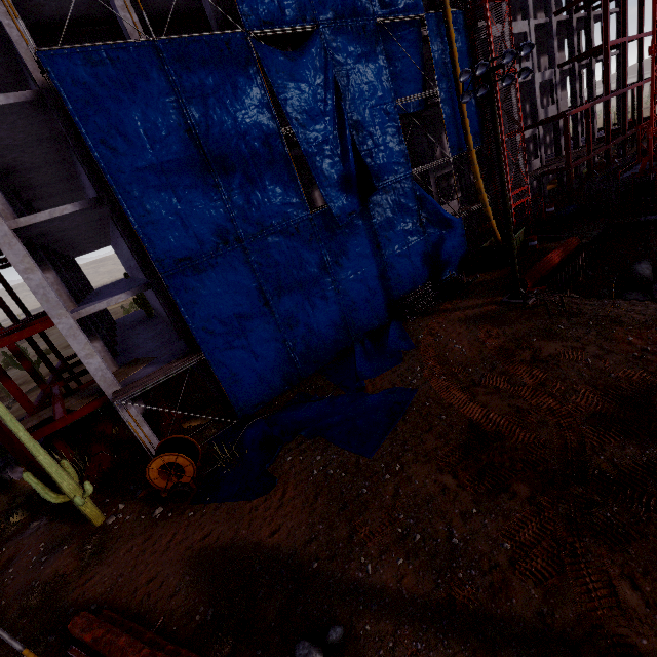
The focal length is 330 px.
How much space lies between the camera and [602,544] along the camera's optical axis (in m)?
7.32

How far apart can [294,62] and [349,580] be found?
2032cm

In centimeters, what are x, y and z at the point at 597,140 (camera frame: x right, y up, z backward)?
(3051, 2132, -3719)

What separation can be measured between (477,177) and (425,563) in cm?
2360

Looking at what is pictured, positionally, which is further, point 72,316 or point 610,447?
point 72,316

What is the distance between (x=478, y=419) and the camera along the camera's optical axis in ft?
38.1

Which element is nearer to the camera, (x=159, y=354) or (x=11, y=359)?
(x=159, y=354)

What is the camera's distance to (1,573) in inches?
510

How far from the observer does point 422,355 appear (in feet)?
54.1

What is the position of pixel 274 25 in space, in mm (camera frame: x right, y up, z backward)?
(-2453, 13808, -14953)

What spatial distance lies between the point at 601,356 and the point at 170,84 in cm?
1973

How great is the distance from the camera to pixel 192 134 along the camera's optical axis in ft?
45.2

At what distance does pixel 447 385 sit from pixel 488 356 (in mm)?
2529

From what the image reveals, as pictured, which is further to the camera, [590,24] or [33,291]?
[590,24]

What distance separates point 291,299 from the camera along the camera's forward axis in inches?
682

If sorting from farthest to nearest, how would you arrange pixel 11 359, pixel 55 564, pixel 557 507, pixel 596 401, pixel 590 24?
pixel 590 24
pixel 11 359
pixel 55 564
pixel 596 401
pixel 557 507

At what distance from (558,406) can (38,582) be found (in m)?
19.0

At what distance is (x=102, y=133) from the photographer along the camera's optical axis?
12.2 m

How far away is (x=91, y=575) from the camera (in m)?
11.2

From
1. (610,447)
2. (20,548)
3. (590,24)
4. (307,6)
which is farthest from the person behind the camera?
(590,24)

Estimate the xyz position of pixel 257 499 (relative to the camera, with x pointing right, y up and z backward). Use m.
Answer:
(-2.56, -6.12, -11.77)

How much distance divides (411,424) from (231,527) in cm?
724

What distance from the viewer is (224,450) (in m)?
14.8
